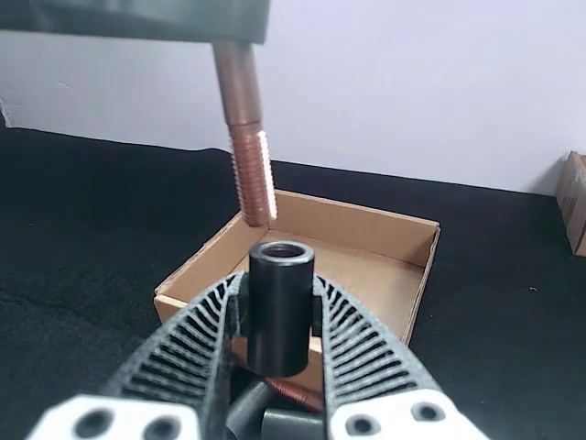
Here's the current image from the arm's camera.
Do you think the short black sleeve at (279, 312) or pixel (146, 173) is closer to the camera? -> The short black sleeve at (279, 312) sits closer.
Who is nearer to the camera, pixel (461, 232) or pixel (551, 391)? -> Pixel (551, 391) is nearer the lens.
Estimate the true distance between the short black sleeve at (279, 312) and pixel (14, 377). -> 272 mm or so.
Give me the depth of pixel (59, 289). -> About 374 mm from the camera.
